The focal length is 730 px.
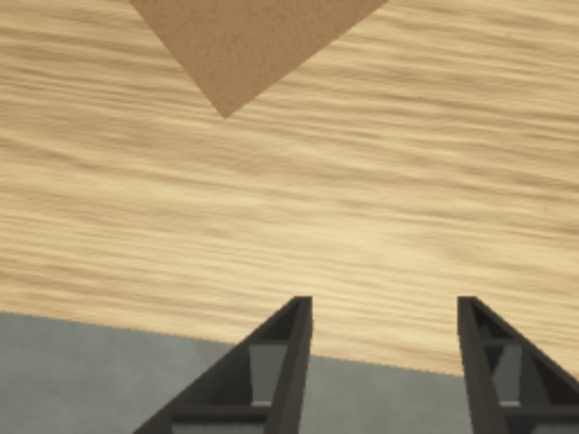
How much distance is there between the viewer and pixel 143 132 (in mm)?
295

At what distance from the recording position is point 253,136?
0.289 meters

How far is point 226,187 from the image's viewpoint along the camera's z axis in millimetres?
300

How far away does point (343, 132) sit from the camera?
0.928 ft

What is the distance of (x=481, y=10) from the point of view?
0.841ft

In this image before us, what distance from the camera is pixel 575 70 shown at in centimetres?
26.0

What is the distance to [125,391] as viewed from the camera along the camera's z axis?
1277 mm

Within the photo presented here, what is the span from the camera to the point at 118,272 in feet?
1.059

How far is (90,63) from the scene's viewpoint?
0.287 meters
